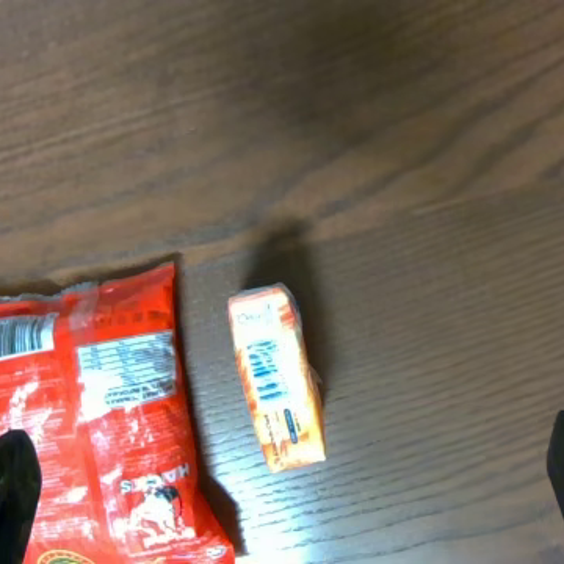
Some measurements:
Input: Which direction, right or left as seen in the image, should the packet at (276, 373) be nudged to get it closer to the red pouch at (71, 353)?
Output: left
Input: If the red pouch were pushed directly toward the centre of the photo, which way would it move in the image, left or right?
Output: right
